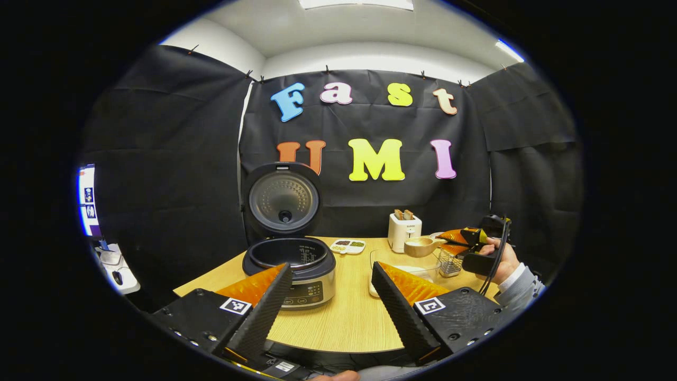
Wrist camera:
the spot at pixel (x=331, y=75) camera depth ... 96.7 cm.
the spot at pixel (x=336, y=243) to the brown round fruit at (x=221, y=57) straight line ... No brown round fruit in this image.
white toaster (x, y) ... (x=404, y=230)
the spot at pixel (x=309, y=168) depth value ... 43.3 cm.
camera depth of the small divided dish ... 74.3 cm.
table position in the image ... (x=349, y=317)
